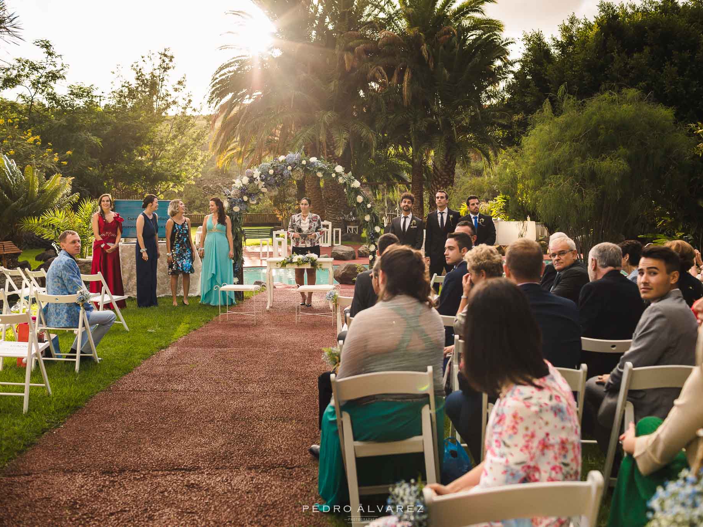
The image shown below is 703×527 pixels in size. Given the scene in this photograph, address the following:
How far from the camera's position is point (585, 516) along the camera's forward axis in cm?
162

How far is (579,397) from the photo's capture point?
3206mm

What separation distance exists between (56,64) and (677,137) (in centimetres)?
2732

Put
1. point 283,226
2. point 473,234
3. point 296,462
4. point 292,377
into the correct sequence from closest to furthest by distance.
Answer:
point 296,462 → point 292,377 → point 473,234 → point 283,226

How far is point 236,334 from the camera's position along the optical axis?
8699 mm

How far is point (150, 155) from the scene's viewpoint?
32506 millimetres

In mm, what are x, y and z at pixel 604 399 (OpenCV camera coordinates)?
(1487, 796, 3434)

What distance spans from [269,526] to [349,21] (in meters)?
23.3

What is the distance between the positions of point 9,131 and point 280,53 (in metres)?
11.4

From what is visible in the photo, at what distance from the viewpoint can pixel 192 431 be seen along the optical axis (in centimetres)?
482

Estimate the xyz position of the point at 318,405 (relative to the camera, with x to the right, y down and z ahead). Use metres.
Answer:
(-0.29, 1.27, 5.28)

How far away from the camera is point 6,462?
4174 mm

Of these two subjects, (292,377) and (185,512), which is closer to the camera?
(185,512)

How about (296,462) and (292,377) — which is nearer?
(296,462)

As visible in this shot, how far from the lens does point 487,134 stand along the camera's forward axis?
2215 cm

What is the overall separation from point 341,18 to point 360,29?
912 millimetres

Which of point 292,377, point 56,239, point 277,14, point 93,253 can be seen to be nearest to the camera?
point 292,377

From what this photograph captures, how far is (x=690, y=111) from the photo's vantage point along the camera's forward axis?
17613 millimetres

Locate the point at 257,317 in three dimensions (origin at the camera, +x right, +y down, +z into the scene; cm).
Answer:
(-160, 92, 1002)

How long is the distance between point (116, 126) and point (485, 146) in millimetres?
18596

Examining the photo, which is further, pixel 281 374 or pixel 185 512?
pixel 281 374

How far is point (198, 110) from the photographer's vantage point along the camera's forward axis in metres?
34.8

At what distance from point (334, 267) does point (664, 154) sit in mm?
8491
